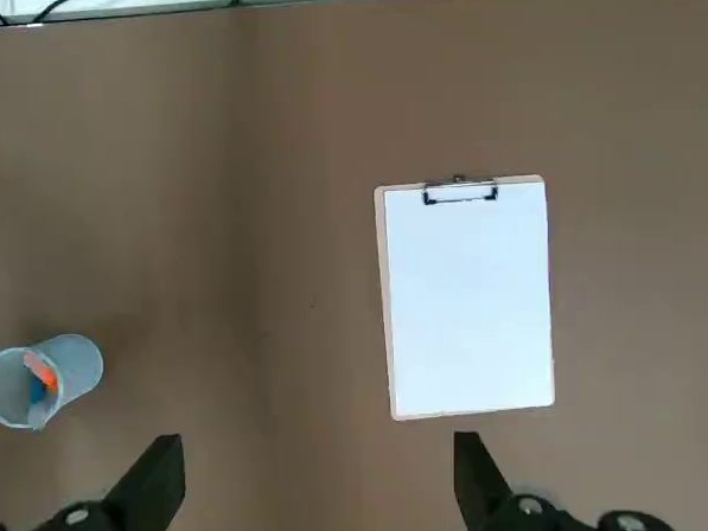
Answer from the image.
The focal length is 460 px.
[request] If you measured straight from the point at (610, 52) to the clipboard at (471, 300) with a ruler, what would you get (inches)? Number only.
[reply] 14.5
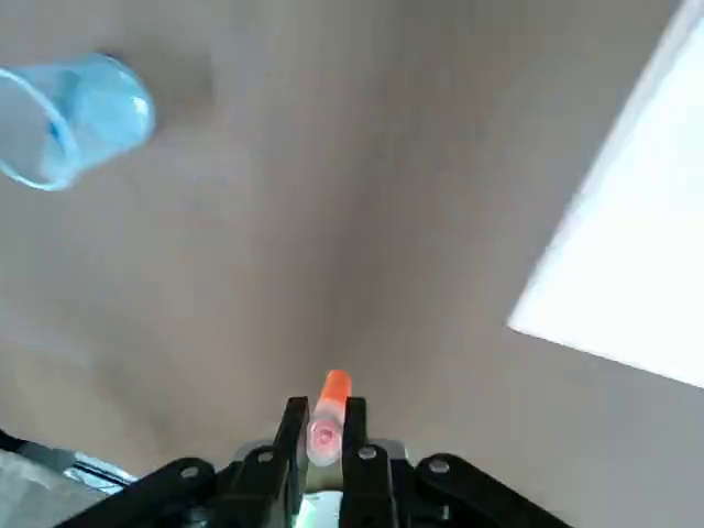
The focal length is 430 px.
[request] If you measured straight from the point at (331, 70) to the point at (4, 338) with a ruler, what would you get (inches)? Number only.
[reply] 27.1
